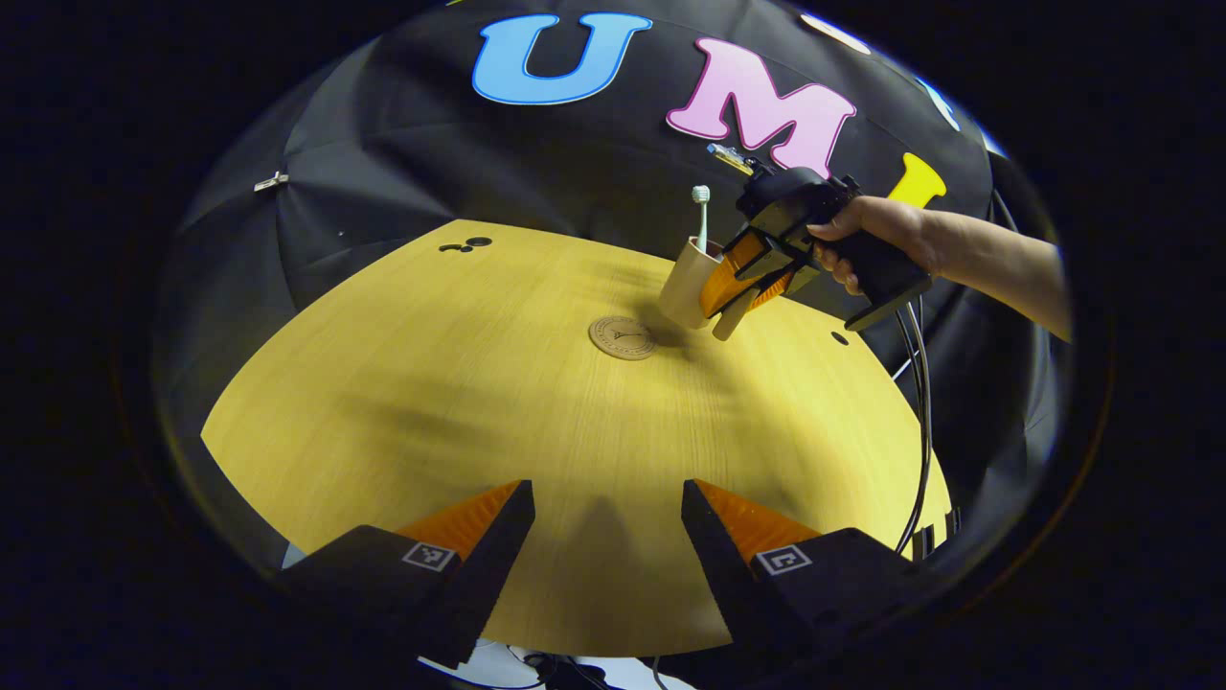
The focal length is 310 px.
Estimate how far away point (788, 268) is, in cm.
26.8
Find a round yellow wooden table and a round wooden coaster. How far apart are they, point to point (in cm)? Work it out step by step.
Round yellow wooden table: pixel (460, 402), depth ≈ 25.1 cm
Round wooden coaster: pixel (623, 338), depth ≈ 38.2 cm
Gap across the image ≈ 16.7 cm
Depth gap = 38.2 − 25.1 = 13.1 cm
Distance = √(gap across the image² + depth gap²) = √(16.7² + 13.1²) = 21.2 cm
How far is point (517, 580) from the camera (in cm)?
14.4
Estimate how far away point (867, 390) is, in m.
0.424
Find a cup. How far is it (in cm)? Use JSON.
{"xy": [684, 287], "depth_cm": 34.3}
